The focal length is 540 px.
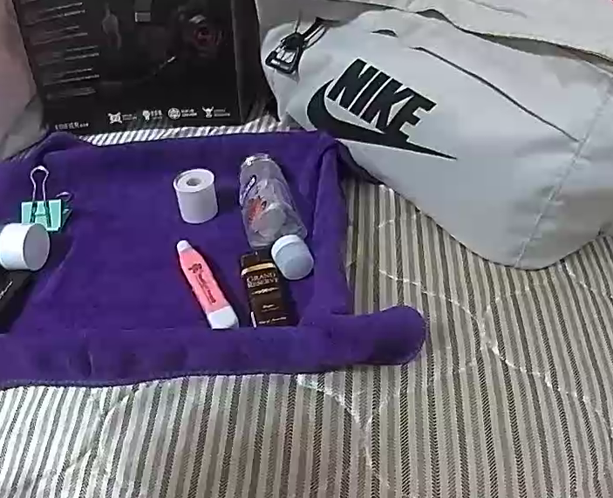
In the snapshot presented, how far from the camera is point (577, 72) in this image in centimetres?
27.6

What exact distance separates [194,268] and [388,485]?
0.186m

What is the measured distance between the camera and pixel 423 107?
35.1 cm

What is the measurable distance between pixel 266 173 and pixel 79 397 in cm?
19.9

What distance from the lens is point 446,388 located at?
293 millimetres

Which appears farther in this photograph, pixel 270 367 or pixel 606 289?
pixel 606 289

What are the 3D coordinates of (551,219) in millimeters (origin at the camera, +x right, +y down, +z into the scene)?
(155, -25, 322)

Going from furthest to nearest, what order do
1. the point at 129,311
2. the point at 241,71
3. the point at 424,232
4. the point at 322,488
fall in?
the point at 241,71, the point at 424,232, the point at 129,311, the point at 322,488

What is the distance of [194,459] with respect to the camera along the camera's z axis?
267 mm

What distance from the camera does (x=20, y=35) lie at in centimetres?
46.0

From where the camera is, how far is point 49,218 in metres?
0.405

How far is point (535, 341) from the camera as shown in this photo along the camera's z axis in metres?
0.318

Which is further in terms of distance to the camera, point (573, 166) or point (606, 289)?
point (606, 289)

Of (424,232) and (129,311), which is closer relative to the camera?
(129,311)

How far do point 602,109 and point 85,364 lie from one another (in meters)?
0.330

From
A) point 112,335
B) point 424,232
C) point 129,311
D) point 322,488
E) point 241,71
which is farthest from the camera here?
point 241,71

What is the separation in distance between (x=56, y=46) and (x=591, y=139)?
1.505 feet

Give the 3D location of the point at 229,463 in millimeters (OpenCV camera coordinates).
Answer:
(-42, 111, 264)

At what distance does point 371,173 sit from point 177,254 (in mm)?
162

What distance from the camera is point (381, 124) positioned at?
0.382 metres

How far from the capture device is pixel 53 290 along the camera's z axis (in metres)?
0.359

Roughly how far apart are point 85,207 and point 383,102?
252mm

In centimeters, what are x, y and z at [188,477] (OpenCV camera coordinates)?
(-6.4, 11.7, 25.8)
